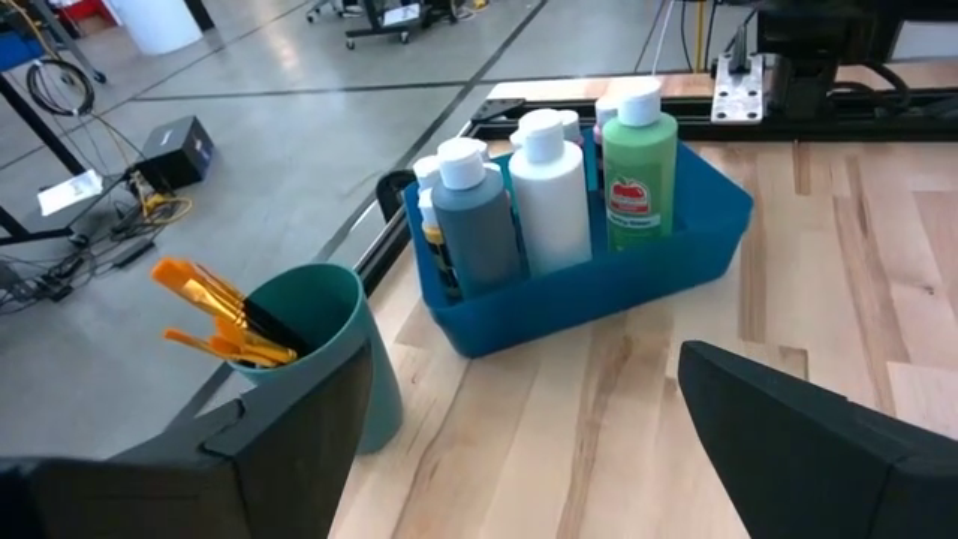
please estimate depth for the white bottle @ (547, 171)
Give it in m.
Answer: about 0.306 m
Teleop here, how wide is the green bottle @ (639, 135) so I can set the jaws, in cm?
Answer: about 4.6 cm
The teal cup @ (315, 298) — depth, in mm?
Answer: about 324 mm
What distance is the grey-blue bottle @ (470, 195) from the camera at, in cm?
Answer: about 30.1 cm
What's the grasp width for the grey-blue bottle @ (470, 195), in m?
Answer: about 0.046 m
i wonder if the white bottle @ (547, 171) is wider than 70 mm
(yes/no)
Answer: no
